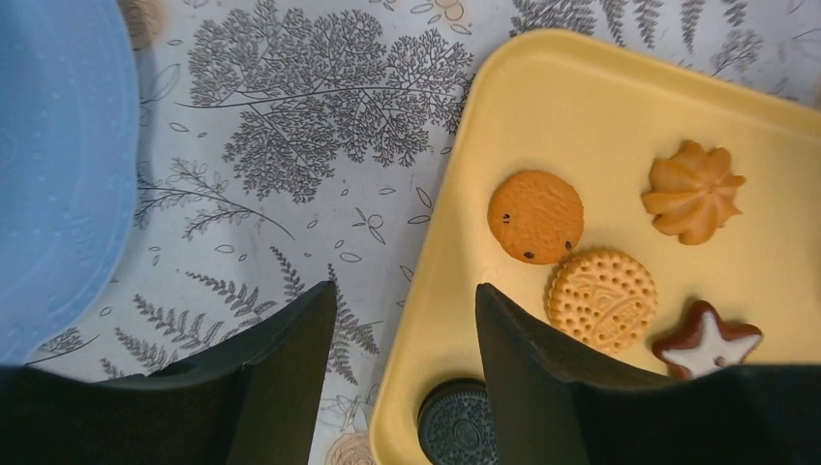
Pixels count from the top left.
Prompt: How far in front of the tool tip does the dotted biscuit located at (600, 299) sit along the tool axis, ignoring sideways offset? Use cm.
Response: ~1.7 cm

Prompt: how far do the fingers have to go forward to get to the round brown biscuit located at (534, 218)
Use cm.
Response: ~4.4 cm

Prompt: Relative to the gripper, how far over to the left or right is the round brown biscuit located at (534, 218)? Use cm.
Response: right by 5.7 cm

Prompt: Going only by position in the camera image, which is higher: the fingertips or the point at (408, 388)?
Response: the fingertips

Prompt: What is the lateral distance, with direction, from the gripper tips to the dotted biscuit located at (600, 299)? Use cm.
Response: right by 8.7 cm

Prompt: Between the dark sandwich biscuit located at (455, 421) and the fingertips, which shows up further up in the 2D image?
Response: the fingertips

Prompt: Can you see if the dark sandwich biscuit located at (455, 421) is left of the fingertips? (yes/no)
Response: no

